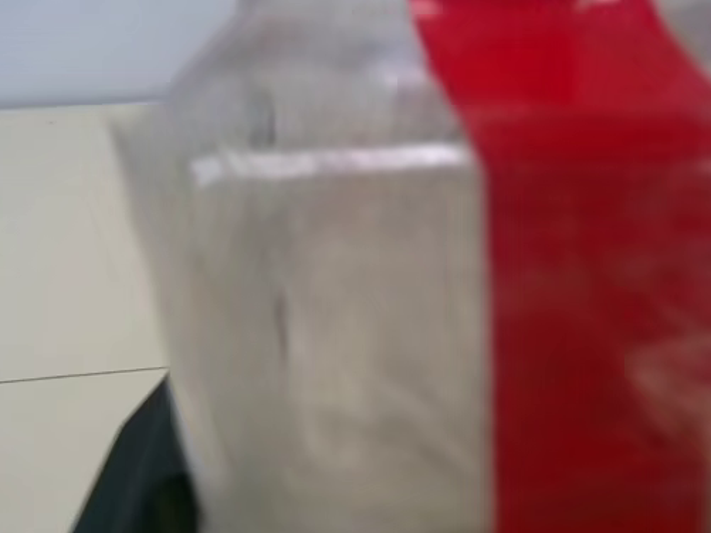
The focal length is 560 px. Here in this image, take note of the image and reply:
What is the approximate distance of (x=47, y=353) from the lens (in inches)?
9.51

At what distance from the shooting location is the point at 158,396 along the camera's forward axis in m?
0.077

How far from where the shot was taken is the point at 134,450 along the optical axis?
0.068 meters

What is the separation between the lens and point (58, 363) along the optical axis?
236mm

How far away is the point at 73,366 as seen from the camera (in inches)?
9.22

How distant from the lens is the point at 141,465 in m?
0.066
